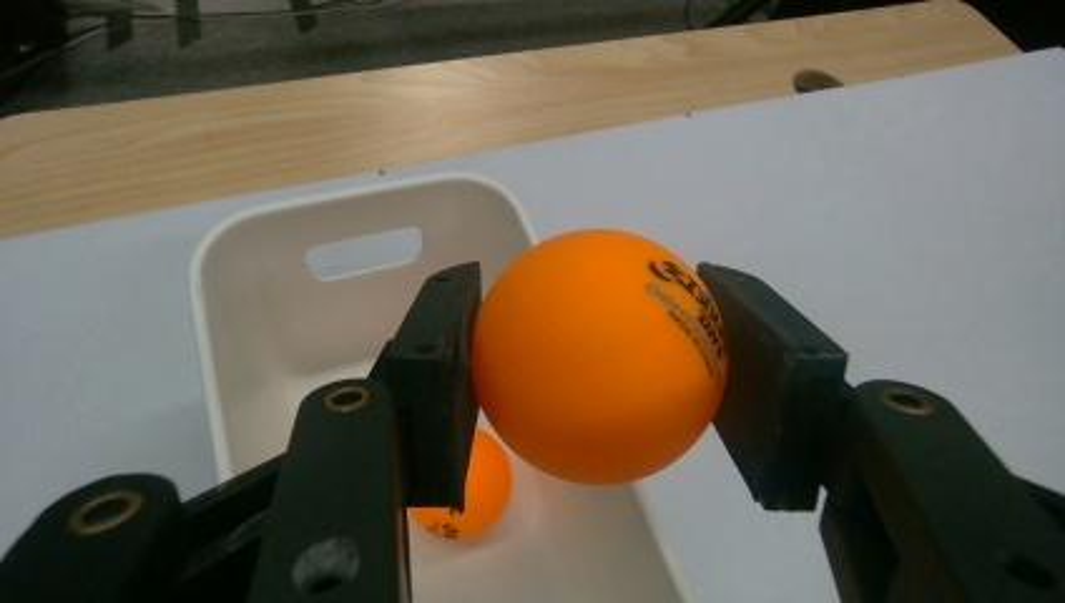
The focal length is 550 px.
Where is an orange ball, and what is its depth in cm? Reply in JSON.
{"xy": [599, 353], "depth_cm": 8.0}
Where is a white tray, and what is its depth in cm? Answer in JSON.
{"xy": [259, 327], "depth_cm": 19.4}
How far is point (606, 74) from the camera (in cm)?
39.7
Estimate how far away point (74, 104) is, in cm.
113.6
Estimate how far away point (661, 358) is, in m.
0.080
